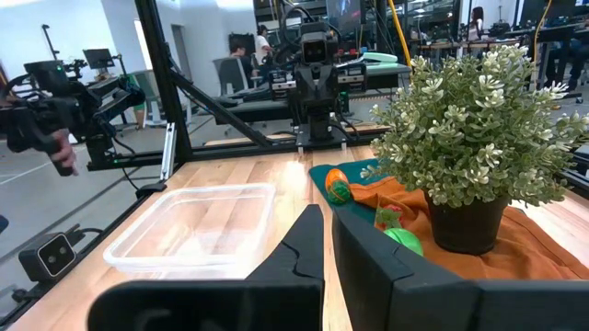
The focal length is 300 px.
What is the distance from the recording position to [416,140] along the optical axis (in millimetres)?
281

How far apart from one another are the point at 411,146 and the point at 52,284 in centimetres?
46.4

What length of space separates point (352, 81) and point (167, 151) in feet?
1.50

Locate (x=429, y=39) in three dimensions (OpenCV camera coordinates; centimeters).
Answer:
(195.3, -183.8, 419.6)

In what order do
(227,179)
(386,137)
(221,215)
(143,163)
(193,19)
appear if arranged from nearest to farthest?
(386,137) < (221,215) < (227,179) < (143,163) < (193,19)

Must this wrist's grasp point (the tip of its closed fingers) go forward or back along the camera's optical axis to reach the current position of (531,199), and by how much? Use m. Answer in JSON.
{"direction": "forward", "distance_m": 0.125}

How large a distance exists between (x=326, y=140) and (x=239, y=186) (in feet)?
1.21

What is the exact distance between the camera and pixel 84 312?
0.33m

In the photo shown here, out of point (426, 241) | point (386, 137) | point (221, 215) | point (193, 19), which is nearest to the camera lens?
point (386, 137)

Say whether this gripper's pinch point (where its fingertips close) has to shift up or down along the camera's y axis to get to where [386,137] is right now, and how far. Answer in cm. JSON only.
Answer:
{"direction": "up", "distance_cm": 5.1}

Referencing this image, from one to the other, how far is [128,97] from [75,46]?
12.849 feet

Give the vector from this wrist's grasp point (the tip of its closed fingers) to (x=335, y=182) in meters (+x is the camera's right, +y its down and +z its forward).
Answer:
(0.062, 0.004, 0.384)

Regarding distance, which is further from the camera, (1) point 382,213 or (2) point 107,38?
(2) point 107,38

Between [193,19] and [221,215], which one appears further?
[193,19]

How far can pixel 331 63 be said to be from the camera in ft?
1.85

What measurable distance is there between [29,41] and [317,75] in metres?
4.58

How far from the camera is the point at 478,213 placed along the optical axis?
300 mm

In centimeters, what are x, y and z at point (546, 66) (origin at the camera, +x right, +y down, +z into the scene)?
(307.9, -123.5, 356.9)

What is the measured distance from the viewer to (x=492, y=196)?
0.25 meters

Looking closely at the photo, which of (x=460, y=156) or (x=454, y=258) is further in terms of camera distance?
(x=454, y=258)

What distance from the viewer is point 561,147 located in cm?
24.3

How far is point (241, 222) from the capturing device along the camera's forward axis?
0.47 m

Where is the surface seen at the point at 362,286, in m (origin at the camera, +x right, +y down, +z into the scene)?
(0.017, 0.028, 0.072)

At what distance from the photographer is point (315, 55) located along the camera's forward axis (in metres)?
0.56

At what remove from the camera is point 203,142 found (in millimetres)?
863

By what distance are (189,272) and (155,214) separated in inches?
5.05

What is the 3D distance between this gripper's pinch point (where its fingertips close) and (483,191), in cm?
20.4
